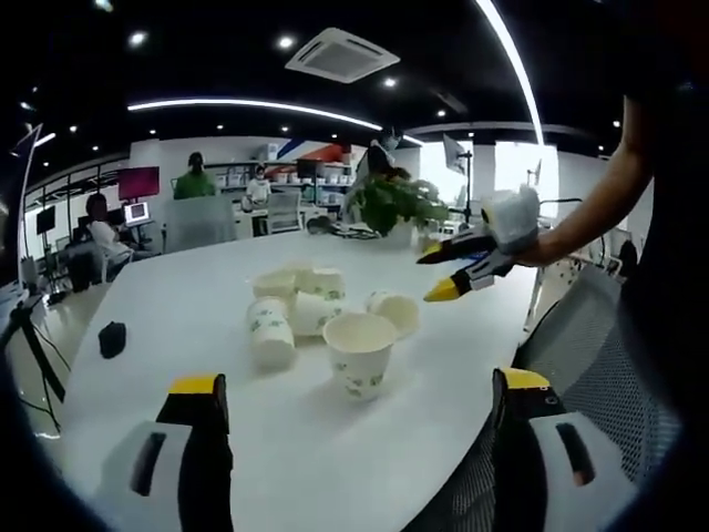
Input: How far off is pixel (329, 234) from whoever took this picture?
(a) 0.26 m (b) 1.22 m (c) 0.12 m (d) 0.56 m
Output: b
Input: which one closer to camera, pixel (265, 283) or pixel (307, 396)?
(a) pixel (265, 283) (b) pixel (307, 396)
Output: b
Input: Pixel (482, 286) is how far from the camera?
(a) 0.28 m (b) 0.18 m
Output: a
